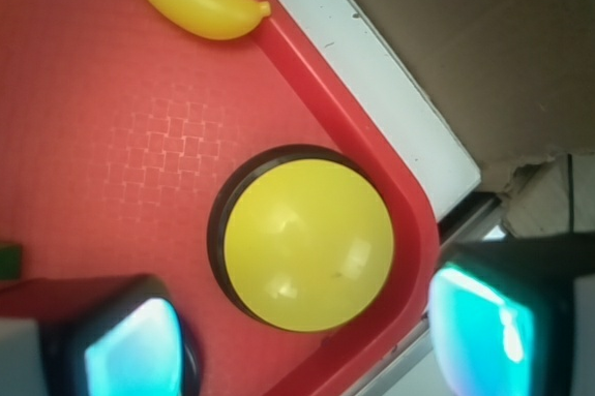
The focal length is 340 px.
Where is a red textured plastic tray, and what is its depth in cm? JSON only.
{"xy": [126, 116], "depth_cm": 15.9}
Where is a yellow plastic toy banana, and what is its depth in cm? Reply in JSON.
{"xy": [214, 12], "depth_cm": 14.7}
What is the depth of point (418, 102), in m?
0.198
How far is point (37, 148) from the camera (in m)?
0.150
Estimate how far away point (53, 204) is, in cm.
15.1
